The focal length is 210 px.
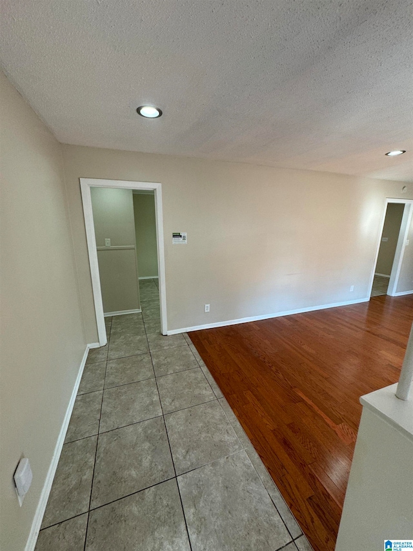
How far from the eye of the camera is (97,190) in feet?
10.1

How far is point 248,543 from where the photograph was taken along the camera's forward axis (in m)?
1.04

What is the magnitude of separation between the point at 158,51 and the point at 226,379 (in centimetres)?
246

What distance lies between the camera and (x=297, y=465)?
1.39 meters

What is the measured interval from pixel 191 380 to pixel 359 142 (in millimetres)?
2866

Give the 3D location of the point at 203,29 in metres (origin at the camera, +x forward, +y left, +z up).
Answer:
(0.87, 0.01, 1.01)

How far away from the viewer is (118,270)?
3.54 meters

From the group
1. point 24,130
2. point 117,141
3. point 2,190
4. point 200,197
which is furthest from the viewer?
point 200,197

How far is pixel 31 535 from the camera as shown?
103cm

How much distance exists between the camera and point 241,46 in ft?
3.11

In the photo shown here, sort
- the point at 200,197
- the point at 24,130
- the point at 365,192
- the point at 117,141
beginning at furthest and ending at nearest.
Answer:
the point at 365,192
the point at 200,197
the point at 117,141
the point at 24,130

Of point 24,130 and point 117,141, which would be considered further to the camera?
point 117,141

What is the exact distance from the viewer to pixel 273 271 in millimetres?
3400

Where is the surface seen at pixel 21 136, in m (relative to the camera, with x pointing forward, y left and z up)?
(1.28, 1.12, 0.84)

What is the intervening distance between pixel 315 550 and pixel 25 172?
2.57m

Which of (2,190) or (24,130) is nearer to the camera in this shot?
(2,190)

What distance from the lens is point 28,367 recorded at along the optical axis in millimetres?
1144

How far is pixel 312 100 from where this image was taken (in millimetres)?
1339

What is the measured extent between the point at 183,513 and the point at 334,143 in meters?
3.07

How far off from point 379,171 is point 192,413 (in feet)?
13.4

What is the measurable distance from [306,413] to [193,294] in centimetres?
183

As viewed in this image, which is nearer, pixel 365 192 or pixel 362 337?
pixel 362 337

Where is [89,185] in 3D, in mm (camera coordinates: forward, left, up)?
(2297, 1274, 976)
